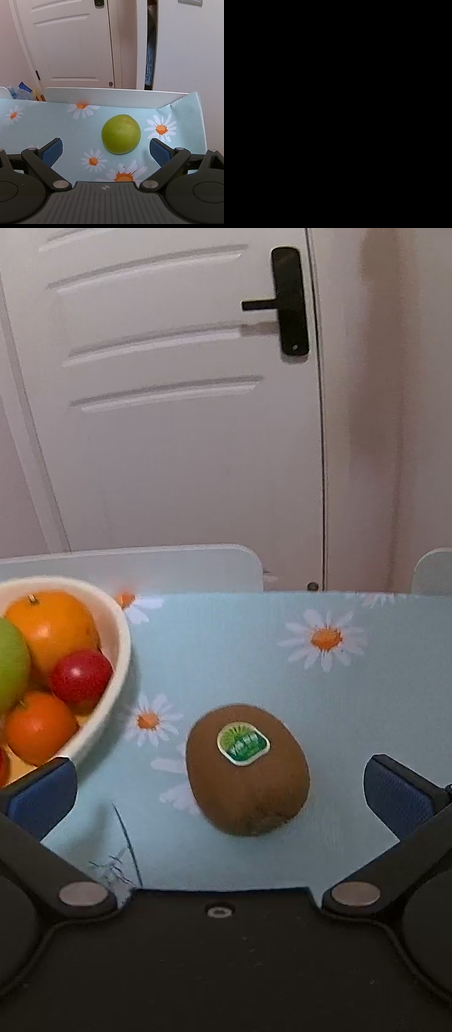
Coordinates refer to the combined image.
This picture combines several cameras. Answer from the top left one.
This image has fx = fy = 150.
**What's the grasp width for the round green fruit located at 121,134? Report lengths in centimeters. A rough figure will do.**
5

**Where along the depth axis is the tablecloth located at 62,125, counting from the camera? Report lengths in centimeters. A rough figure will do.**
26

